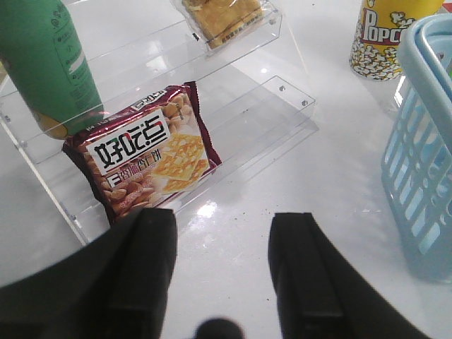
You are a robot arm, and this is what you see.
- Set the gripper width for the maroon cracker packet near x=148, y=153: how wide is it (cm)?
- 13.7 centimetres
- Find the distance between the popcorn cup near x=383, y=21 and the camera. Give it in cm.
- 49.1 centimetres
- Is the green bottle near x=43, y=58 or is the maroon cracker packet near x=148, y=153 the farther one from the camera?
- The maroon cracker packet
